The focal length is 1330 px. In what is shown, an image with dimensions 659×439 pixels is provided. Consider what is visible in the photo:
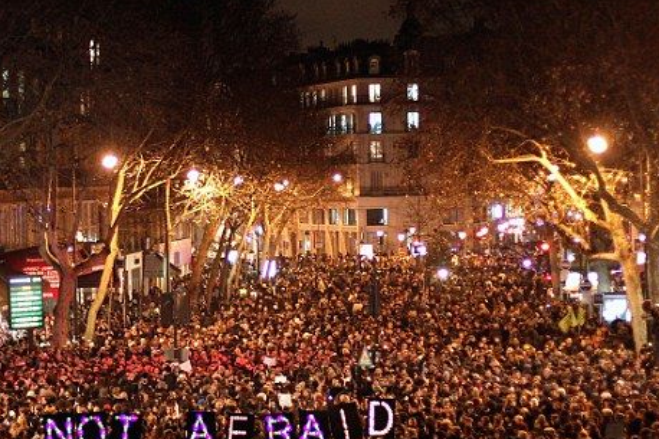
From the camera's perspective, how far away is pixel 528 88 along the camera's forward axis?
38.5 metres

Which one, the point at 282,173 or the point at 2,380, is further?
the point at 282,173

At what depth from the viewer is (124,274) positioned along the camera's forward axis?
65485mm

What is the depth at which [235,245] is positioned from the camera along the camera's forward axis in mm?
68428

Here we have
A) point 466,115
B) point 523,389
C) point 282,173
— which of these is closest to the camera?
point 523,389

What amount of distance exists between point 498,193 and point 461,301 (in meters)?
5.91

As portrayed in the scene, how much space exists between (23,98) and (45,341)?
7731 millimetres

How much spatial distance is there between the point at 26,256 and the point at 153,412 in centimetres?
3204

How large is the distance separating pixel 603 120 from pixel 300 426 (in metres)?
22.1

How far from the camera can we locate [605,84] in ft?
115

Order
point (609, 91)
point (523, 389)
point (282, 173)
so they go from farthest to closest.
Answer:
1. point (282, 173)
2. point (609, 91)
3. point (523, 389)

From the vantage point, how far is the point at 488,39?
40.5m

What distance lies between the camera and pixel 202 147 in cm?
5064

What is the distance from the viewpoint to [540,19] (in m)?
36.4

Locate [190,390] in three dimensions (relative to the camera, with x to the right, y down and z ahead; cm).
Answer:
(-274, 338, 2615)

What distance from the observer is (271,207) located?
227 ft

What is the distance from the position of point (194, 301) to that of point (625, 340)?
19893mm

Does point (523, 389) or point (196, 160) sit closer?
point (523, 389)

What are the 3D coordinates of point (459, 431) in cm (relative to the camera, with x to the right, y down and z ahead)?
(194, 316, 1980)

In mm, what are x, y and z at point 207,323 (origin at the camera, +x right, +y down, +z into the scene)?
(-4563, 3887, 49776)

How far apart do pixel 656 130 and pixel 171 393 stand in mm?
16451

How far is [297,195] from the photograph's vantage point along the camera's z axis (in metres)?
68.3

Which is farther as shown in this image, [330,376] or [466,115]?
[466,115]
